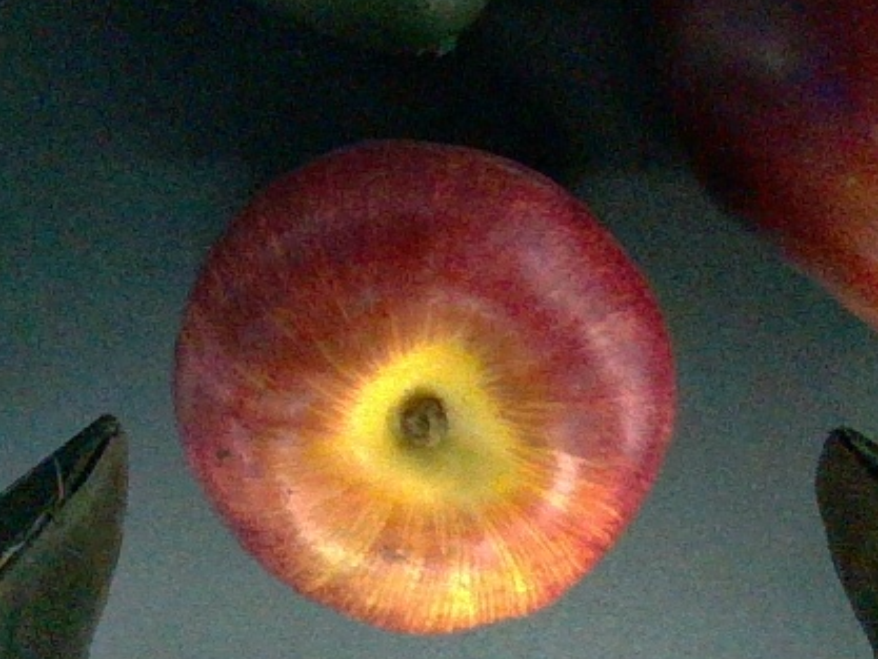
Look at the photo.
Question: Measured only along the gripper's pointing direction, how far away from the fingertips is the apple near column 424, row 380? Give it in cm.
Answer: Counting only the direction the gripper points, the apple near column 424, row 380 is ahead of the jaw tips by 1.6 centimetres.

